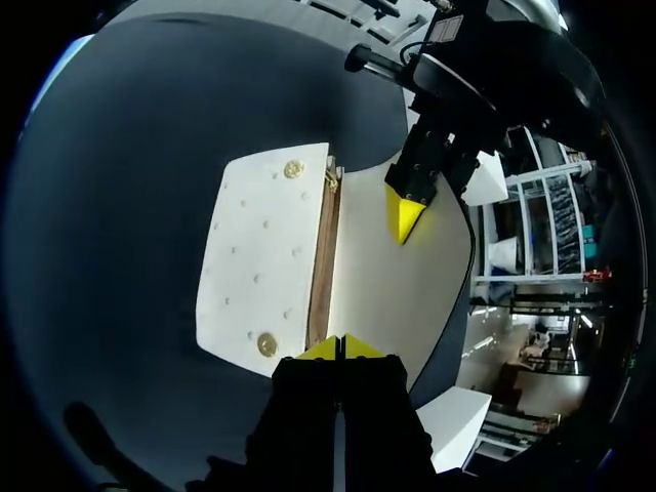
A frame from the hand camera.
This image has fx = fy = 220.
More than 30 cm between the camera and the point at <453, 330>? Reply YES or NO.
YES
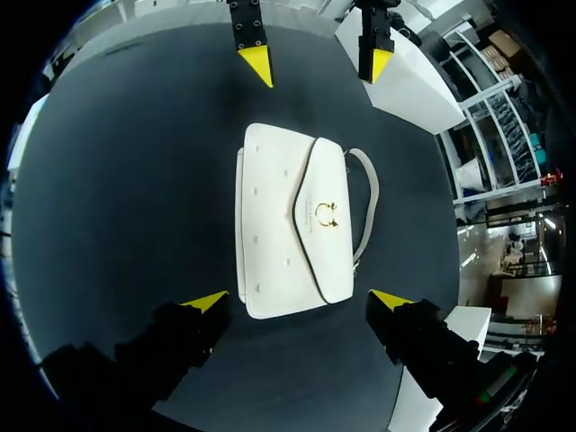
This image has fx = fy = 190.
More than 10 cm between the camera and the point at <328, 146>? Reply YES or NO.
YES
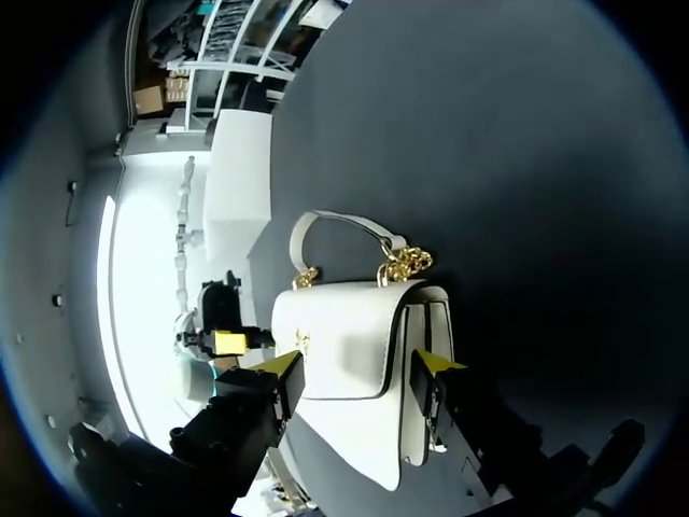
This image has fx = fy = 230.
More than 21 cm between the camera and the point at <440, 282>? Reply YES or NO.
NO
